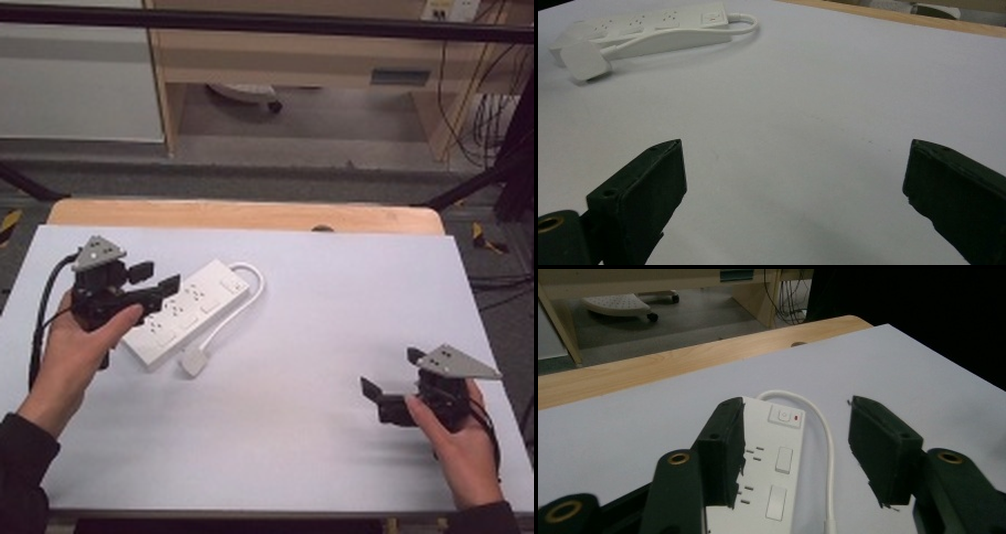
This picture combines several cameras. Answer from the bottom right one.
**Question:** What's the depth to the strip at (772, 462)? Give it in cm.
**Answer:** ~23.7 centimetres

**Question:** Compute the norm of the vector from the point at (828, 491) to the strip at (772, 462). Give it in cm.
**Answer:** ~5.9 centimetres

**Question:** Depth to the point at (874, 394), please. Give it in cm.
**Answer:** ~37.6 centimetres

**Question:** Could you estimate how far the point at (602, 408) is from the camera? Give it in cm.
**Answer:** ~28.5 centimetres

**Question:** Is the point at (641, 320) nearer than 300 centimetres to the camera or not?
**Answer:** yes

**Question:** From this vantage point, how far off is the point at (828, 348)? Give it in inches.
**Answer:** ~18.0 inches

